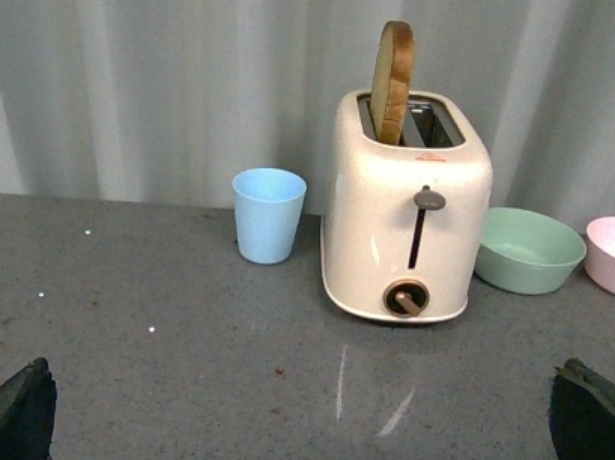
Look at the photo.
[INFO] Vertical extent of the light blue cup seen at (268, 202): 3 in
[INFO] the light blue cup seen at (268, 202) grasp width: 3 in
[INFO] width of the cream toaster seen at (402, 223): 5 in
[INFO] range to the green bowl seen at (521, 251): 27 in
